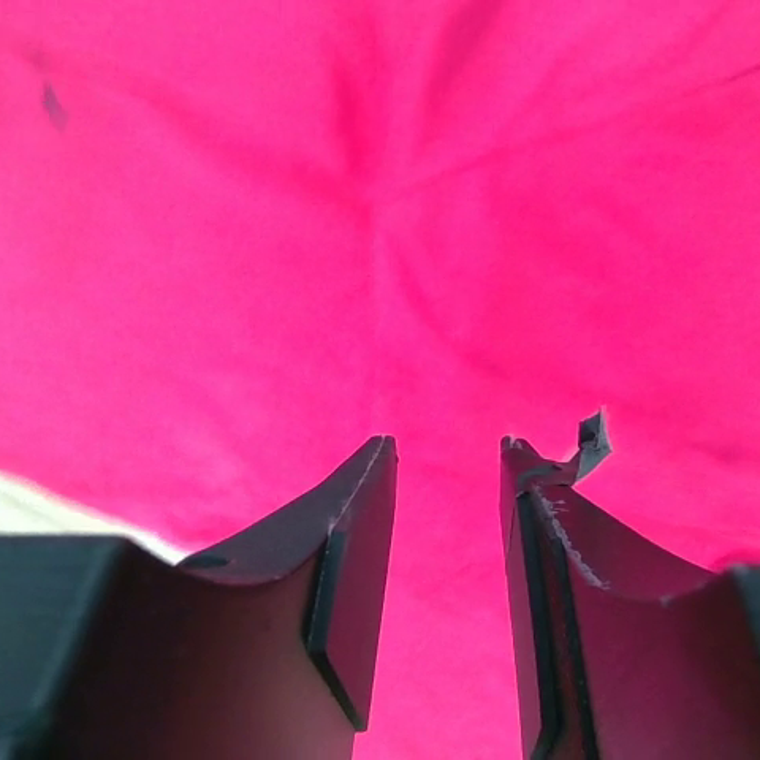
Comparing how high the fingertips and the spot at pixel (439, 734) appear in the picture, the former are higher.
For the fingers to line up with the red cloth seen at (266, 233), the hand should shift 8 centimeters left.
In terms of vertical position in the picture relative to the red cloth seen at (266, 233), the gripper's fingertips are further down.
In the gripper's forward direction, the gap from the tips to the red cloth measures 13 centimeters.
